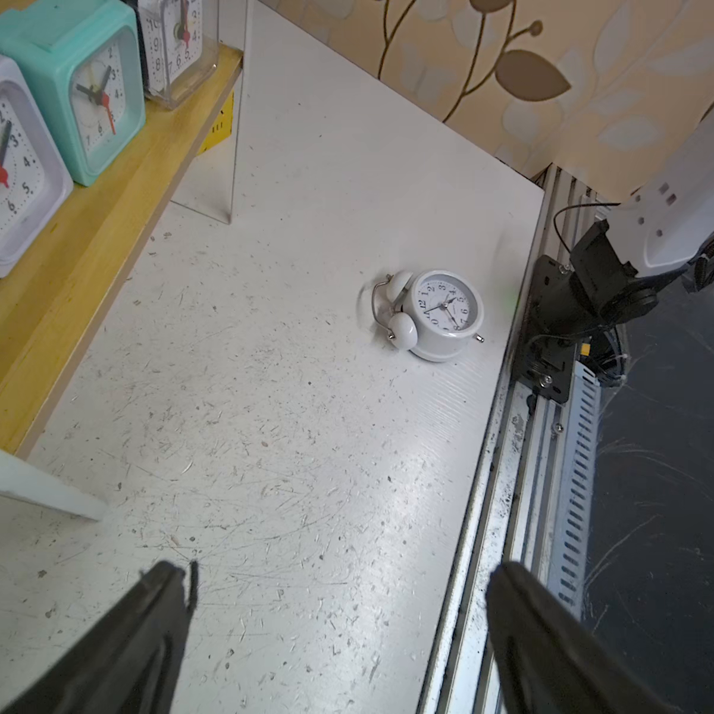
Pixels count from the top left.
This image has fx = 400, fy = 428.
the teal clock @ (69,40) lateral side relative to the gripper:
left
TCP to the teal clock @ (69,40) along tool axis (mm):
138
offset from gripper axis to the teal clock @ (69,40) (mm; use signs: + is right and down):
[-111, -123]
